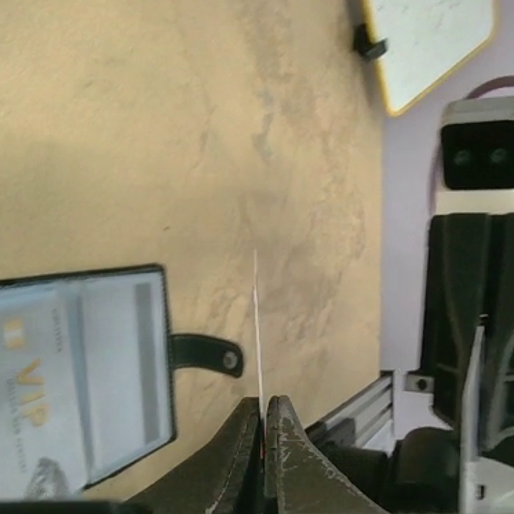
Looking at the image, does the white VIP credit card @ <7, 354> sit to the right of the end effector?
no
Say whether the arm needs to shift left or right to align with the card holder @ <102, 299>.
left
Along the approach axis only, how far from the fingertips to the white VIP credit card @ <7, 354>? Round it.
approximately 4 cm
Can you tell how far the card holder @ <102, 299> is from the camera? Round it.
approximately 25 cm
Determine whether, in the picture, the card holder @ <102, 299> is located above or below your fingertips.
above
